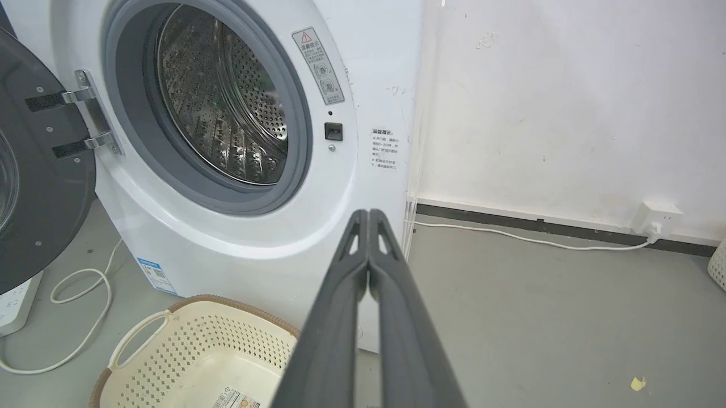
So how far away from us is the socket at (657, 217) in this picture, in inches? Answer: ~29.6in.
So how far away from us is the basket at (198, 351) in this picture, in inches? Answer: ~22.3in.
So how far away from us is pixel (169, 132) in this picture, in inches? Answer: ~20.0in.
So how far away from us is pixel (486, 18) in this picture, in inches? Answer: ~25.4in.
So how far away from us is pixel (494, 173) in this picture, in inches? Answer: ~32.9in.
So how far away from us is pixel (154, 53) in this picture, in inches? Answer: ~17.7in.
